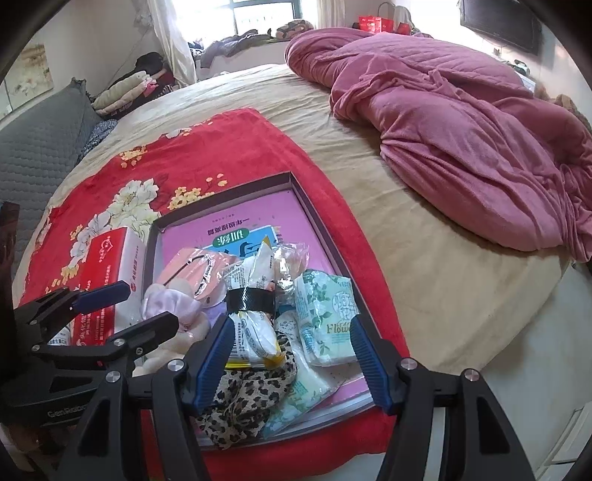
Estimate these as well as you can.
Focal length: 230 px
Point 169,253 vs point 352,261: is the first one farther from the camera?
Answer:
Yes.
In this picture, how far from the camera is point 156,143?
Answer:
0.538 m.
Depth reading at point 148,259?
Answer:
0.261 m.
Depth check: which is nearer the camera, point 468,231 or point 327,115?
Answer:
Point 468,231.
